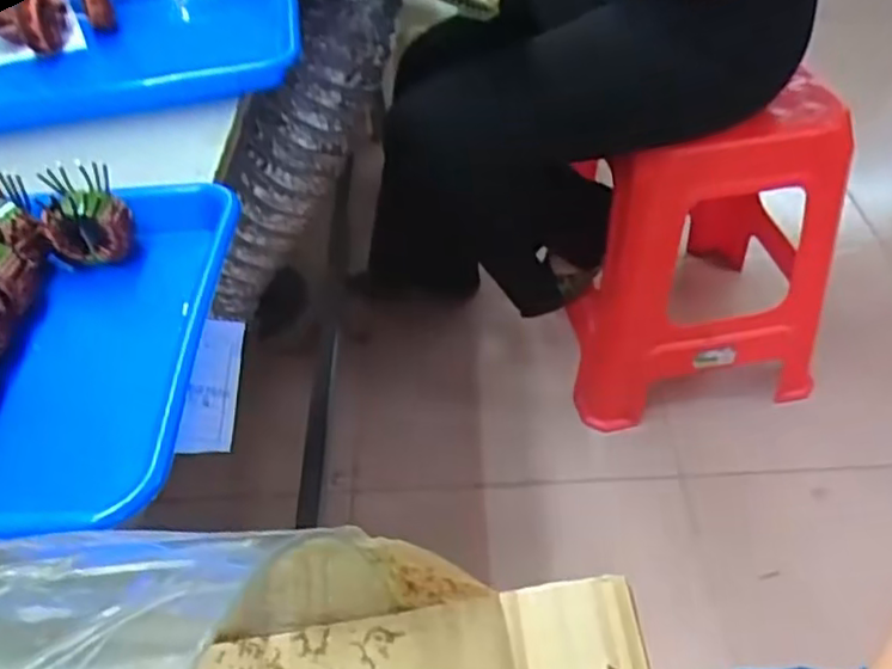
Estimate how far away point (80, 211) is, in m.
0.470
